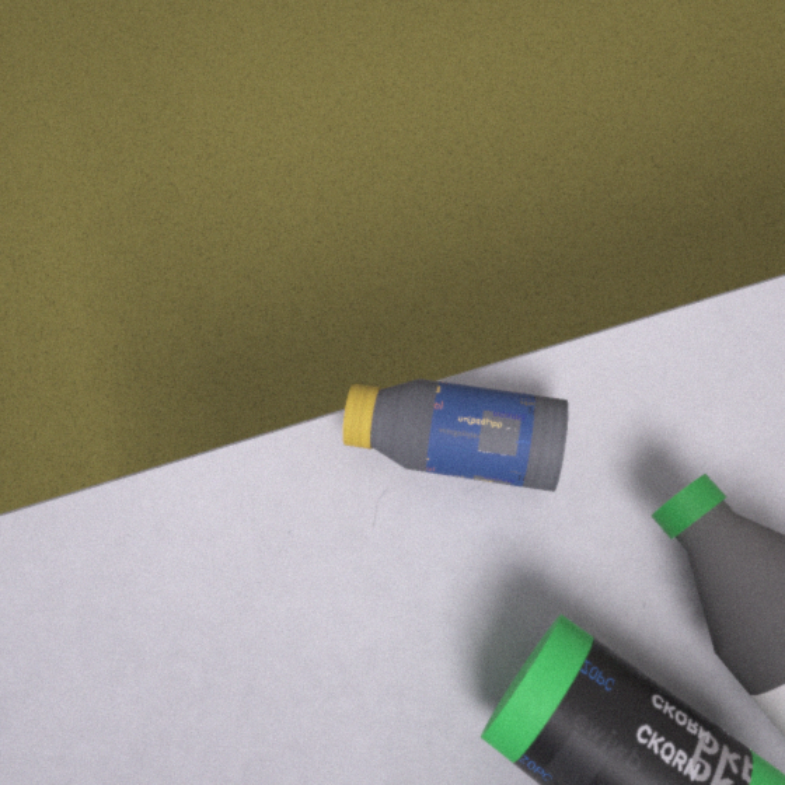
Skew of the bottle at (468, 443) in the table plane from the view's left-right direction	10 degrees
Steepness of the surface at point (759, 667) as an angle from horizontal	64 degrees
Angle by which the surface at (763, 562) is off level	26 degrees
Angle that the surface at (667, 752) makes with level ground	12 degrees
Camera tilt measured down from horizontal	66 degrees
